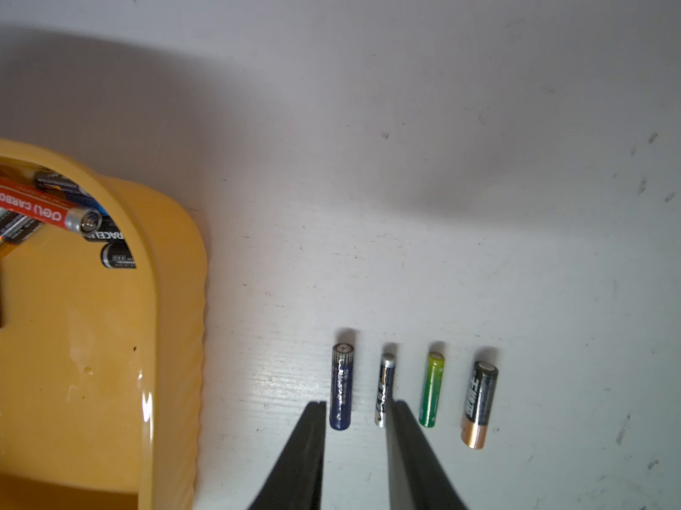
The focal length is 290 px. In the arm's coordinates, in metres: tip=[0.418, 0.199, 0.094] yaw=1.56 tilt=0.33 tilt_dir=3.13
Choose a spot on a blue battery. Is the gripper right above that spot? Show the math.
Blue battery: pixel (341, 351)
Going straight down, the gripper lands at: (352, 323)
Gap right in the picture ~ -0.006 m
Gap up in the picture ~ -0.012 m
Picture right, in the arm's axes = (cos(yaw), sin(yaw)) = (cos(1.56), sin(1.56)) = (0.011, 1.000)
Picture up, in the arm's axes = (-sin(yaw), cos(yaw)) = (-1.000, 0.011)
Move = gap right * picture right + gap up * picture up = -0.006 * (0.011, 1.000) + (-0.012) * (-1.000, 0.011) = (0.012, -0.006) m
Goal = tip + move = (0.418, 0.199) + (0.012, -0.006) = (0.430, 0.193) m
Length of the move = sqrt(0.012**2 + (-0.006)**2) = 0.013 m
Lined up (within 0.02 m)? 0.013 < 0.02, so yes
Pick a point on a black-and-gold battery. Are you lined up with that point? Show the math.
Black-and-gold battery: pixel (484, 376)
Going straight down, the gripper lands at: (352, 323)
Gap right in the picture ~ 0.077 m
Gap up in the picture ~ -0.026 m
Picture right, in the arm's axes = (cos(yaw), sin(yaw)) = (cos(1.56), sin(1.56)) = (0.011, 1.000)
Picture up, in the arm's axes = (-sin(yaw), cos(yaw)) = (-1.000, 0.011)
Move = gap right * picture right + gap up * picture up = 0.077 * (0.011, 1.000) + (-0.026) * (-1.000, 0.011) = (0.027, 0.077) m
Goal = tip + move = (0.418, 0.199) + (0.027, 0.077) = (0.445, 0.276) m
Length of the move = sqrt(0.027**2 + 0.077**2) = 0.082 m
Lined up (within 0.02 m)? 0.082 >= 0.02, so no
